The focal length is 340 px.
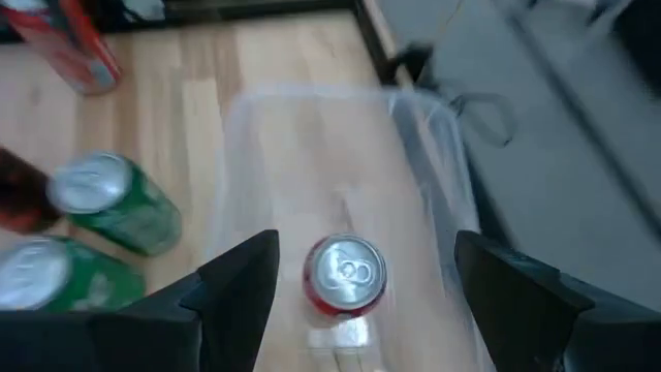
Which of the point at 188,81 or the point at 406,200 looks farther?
the point at 188,81

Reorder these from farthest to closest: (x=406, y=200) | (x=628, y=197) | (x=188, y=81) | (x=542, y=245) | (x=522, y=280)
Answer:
(x=628, y=197), (x=542, y=245), (x=188, y=81), (x=406, y=200), (x=522, y=280)

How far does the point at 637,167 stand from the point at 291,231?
1.820 metres

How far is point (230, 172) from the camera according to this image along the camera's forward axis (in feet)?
1.342

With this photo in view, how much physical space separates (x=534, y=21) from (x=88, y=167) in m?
2.302

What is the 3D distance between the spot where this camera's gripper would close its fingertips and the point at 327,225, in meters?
0.282

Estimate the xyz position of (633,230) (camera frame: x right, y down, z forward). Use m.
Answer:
(1.224, 0.181, 1.350)

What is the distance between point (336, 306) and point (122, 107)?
0.393m

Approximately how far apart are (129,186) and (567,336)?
29.0 cm

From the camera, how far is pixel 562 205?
1.370m

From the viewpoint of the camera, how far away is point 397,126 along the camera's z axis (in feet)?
1.503

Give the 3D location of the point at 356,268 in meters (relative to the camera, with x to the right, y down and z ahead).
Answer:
(0.016, 0.060, 0.244)

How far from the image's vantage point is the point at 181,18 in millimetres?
496

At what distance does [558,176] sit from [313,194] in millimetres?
1431

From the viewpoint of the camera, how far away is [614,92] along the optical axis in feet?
5.596

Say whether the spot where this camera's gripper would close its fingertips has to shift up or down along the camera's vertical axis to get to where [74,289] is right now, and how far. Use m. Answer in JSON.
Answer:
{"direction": "down", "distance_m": 0.054}

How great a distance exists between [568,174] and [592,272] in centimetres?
42.8

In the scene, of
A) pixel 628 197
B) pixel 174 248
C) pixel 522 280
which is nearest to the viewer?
pixel 522 280

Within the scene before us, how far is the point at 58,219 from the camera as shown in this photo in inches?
14.24

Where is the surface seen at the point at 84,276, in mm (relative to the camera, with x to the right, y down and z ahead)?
(-182, 65, 240)

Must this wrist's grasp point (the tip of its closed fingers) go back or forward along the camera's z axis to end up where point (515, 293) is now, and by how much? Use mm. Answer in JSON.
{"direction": "back", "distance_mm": 34}

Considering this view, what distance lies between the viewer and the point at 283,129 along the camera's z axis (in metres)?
0.442

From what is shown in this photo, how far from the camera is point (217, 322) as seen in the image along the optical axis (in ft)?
0.210

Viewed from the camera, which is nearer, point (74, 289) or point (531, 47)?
point (74, 289)

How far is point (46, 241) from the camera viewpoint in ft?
0.790

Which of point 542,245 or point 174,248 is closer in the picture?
point 174,248

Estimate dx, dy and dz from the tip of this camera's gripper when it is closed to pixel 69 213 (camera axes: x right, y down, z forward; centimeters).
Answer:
(-21.2, 0.2, 14.1)
